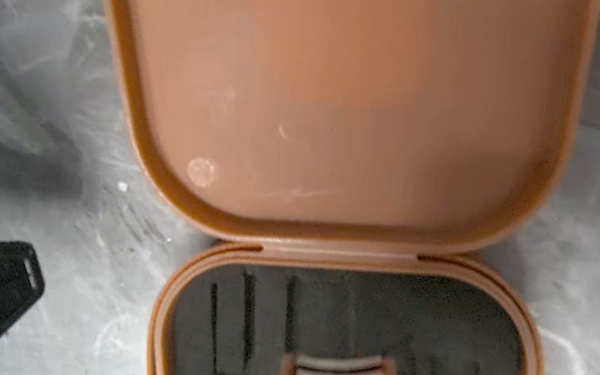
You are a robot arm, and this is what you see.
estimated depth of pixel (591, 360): 0.137m
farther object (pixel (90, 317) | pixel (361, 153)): pixel (90, 317)
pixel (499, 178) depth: 0.116m
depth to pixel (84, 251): 0.158m
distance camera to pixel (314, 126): 0.121m
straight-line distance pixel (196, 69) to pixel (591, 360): 0.135m
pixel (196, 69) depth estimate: 0.122m
